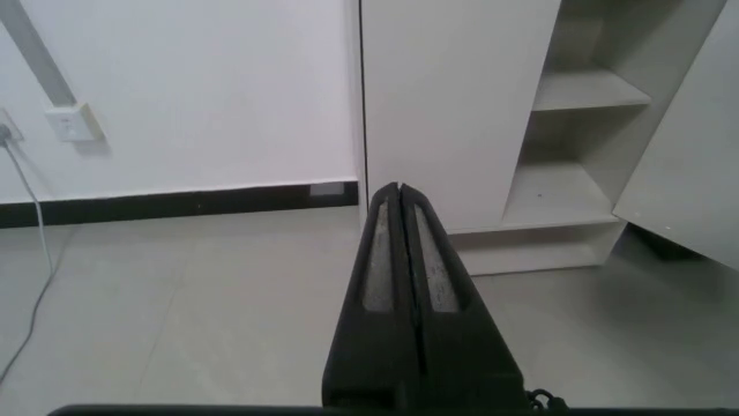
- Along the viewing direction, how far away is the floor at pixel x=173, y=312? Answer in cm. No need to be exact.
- Around 56 centimetres
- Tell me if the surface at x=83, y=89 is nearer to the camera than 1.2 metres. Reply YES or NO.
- YES
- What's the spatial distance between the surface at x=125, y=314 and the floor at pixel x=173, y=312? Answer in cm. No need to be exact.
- Around 7 centimetres
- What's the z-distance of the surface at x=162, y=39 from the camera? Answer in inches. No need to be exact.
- Around 21 inches
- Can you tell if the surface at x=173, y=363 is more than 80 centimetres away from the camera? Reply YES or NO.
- NO
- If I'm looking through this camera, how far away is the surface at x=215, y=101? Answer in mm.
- Around 578 millimetres
